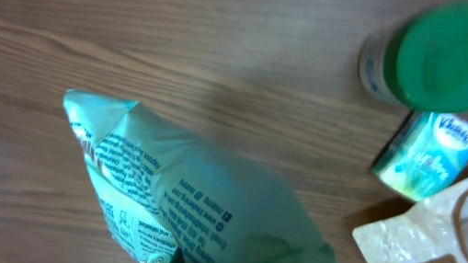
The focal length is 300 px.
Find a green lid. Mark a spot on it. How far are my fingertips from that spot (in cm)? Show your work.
Where the fingertips would meet: at (227, 255), depth ≈ 9.5 cm
Green lid: at (452, 51), depth ≈ 17.1 cm
Ahead = object depth − fingertip depth = 17.1 − 9.5 = 7.6 cm
Right of the fingertips ≈ 13.1 cm
Down from the fingertips ≈ -9.0 cm
Distance = √(ahead² + right² + down²) = √(7.6² + 13.1² + (-9.0)²) = 17.6 cm
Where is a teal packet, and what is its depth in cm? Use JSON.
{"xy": [431, 148], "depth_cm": 23.6}
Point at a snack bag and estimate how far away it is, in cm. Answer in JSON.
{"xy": [444, 251], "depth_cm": 23.9}
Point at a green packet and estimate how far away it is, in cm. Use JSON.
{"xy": [190, 198], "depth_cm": 9.0}
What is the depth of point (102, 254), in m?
0.341
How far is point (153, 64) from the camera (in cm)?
28.2
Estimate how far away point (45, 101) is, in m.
0.307
